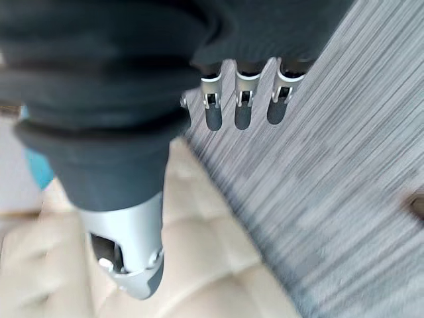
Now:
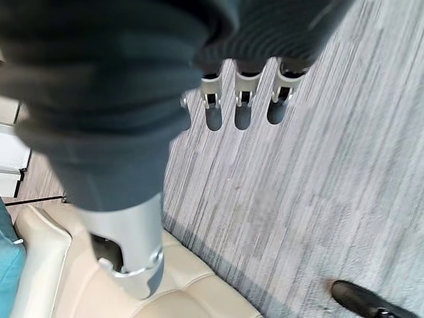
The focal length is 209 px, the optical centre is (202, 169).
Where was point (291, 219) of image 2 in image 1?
[278, 152]
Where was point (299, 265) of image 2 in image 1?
[271, 188]
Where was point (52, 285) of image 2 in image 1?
hidden
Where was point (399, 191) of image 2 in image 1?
[375, 146]
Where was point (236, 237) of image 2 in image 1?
[232, 159]
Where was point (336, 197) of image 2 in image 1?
[321, 141]
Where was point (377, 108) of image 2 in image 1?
[394, 63]
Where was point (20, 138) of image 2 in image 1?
on the gripper
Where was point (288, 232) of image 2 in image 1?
[272, 162]
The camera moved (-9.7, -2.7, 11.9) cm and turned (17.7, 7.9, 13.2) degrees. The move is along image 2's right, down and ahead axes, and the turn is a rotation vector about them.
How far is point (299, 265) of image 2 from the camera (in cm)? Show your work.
Match in image 1: (271, 188)
Lens distortion: small
With the camera's turn undone = (271, 188) rotated by (-17.7, -7.9, -13.2) degrees = (254, 241)
Parallax in x = 254 - 299 = -45 px
Pixels from centre = 254 - 202 = 52 px
Depth = (focal length * move right - pixels from centre * move ahead) / parallax = (209 * (-9.7) - 52 * 11.9) / (-45) = (-2027.3 - 618.8) / (-45) = -2646.1 / (-45) = 58.8 cm
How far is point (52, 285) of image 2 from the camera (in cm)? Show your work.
Match in image 1: hidden, so can't triangulate
Depth by eye ~ 70.0 cm
